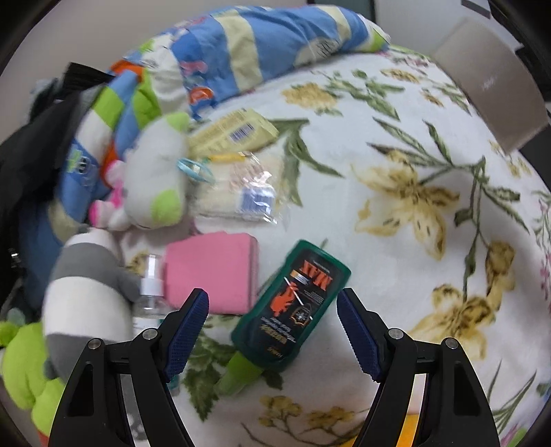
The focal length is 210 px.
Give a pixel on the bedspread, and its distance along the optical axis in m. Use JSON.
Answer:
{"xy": [396, 213], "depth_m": 0.178}

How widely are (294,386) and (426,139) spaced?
1.053 feet

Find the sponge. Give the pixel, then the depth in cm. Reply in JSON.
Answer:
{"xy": [210, 272], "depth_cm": 18.3}

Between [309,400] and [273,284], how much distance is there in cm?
10.0

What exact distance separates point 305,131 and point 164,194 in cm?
19.0

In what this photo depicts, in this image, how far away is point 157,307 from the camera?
164 mm

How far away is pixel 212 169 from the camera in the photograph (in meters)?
0.221

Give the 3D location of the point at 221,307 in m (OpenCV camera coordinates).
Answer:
(-0.044, 0.062, 0.169)

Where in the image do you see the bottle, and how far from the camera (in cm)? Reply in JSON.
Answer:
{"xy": [293, 306], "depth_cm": 14.3}

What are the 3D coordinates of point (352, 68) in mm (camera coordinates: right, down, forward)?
(167, -358, 331)

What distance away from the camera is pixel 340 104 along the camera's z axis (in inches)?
10.65

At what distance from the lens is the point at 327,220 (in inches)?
7.54

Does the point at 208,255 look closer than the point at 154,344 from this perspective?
No

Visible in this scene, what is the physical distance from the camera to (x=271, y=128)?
9.67 inches

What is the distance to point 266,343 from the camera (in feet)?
0.443

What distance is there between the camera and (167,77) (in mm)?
237

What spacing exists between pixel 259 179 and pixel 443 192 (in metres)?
0.203

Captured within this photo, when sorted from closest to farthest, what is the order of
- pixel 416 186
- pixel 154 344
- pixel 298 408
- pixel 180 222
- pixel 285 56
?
1. pixel 154 344
2. pixel 298 408
3. pixel 416 186
4. pixel 180 222
5. pixel 285 56

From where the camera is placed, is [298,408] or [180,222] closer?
[298,408]

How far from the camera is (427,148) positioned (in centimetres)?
20.3
